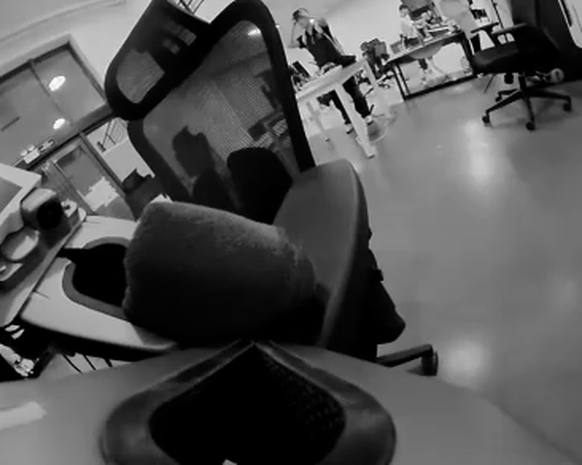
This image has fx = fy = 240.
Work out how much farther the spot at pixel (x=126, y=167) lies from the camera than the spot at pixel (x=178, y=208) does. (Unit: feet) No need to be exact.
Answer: about 12 ft
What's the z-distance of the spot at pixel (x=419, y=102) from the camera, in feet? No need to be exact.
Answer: about 8 ft
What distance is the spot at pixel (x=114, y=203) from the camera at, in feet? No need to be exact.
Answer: about 12 ft
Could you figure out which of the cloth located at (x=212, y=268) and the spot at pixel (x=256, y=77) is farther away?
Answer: the spot at pixel (x=256, y=77)
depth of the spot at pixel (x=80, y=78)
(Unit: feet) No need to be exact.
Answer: about 10 ft
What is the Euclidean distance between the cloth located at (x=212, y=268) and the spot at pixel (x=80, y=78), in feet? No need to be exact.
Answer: about 19 ft
